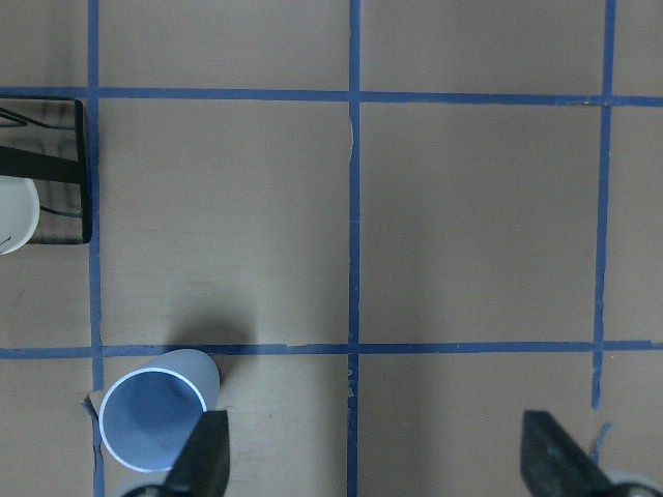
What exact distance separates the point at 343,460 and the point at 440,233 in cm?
23.9

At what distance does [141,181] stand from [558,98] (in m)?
0.403

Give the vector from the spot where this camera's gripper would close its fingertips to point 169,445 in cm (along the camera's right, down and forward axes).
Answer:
(-14.7, 10.2, 23.0)

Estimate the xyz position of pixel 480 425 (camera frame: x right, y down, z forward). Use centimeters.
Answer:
(14.3, 17.1, 47.1)

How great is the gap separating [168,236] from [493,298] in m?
0.316

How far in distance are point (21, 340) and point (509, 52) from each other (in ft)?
1.751

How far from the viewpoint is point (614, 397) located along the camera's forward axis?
47.6cm

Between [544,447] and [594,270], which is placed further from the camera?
[594,270]

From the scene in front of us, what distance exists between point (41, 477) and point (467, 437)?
0.411m

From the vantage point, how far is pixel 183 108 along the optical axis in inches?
17.52

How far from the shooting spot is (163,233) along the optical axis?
0.449m

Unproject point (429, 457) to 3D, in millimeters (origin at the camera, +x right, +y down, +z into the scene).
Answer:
(93, 203, 470)

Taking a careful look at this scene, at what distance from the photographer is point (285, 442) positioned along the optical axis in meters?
0.463

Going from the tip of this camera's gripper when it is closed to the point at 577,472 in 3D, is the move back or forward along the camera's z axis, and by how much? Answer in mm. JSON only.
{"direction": "back", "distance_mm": 48}

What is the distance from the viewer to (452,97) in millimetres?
455

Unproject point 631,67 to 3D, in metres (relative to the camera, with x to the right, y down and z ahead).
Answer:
(0.287, -0.176, 0.462)

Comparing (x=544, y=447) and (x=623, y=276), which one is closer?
(x=544, y=447)

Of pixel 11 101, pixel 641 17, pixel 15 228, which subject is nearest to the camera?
pixel 15 228

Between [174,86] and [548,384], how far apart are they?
0.458m

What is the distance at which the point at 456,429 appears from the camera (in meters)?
0.470

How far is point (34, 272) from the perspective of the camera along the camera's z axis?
44.6cm

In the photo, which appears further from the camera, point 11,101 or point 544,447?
point 11,101

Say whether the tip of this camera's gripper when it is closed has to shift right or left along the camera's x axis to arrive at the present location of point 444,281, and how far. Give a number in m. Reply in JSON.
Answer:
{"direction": "right", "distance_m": 0.094}

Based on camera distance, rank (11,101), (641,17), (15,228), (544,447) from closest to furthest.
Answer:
1. (544,447)
2. (15,228)
3. (11,101)
4. (641,17)

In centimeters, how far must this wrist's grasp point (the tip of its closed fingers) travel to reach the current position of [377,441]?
33.4

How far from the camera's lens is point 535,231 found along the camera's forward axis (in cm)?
46.5

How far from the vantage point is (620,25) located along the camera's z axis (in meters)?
0.460
